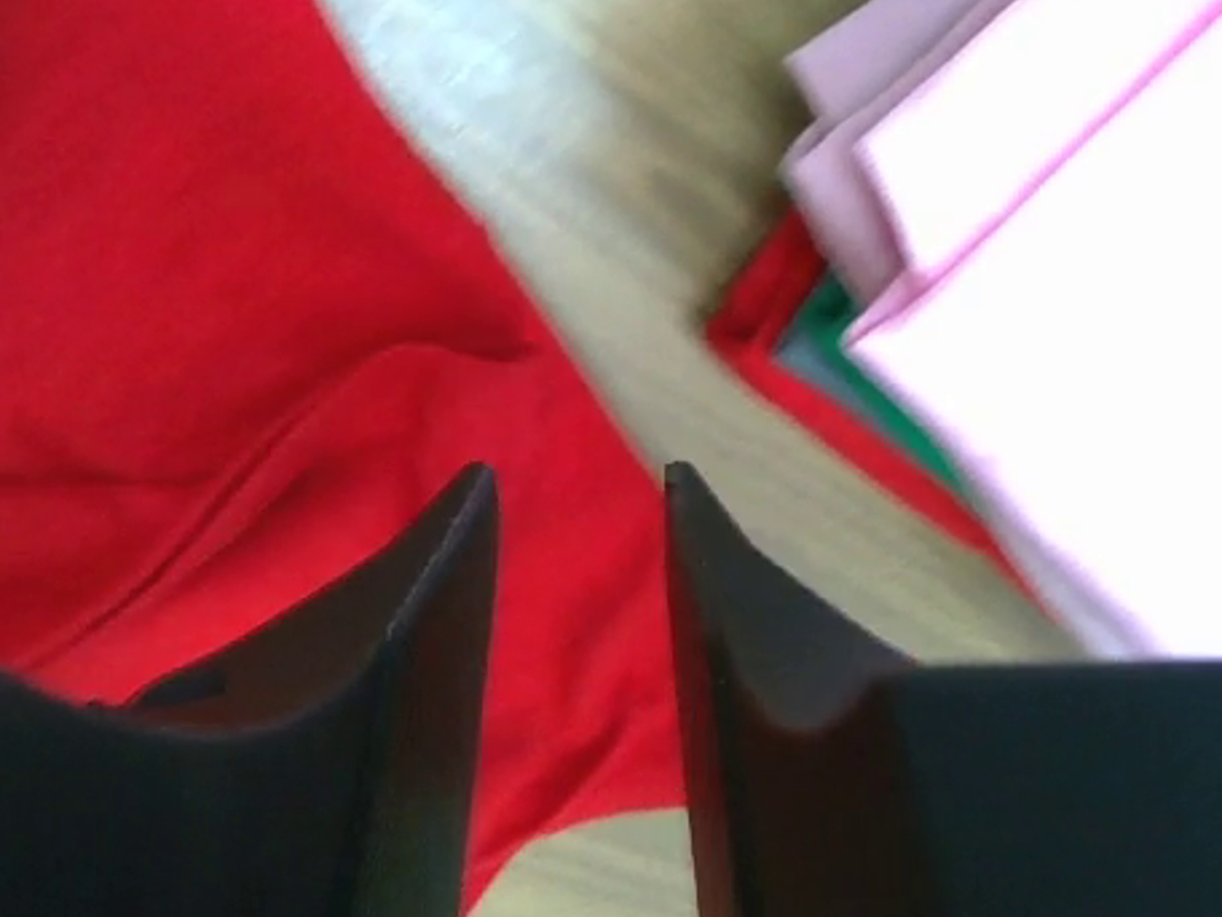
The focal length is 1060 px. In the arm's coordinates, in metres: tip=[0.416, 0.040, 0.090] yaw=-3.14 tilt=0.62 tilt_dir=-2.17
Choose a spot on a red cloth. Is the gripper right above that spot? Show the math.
Red cloth: at (132, 333)
Going straight down, the gripper lands at: (465, 340)
Error right in the picture ≈ -0.059 m
Error up in the picture ≈ 0.009 m
Picture right, in the arm's axes = (cos(yaw), sin(yaw)) = (cos(-3.14), sin(-3.14)) = (-1.000, -0.002)
Picture up, in the arm's axes = (-sin(yaw), cos(yaw)) = (0.002, -1.000)
Move = error right × picture right + error up × picture up = -0.059 × (-1.000, -0.002) + 0.009 × (0.002, -1.000) = (0.059, -0.009) m
Goal = tip + move = (0.416, 0.040) + (0.059, -0.009) = (0.475, 0.031) m
Distance to move = √(0.059² + (-0.009)²) = 0.060 m
Lined up (within 0.02 m)? 0.060 ≥ 0.02, so no
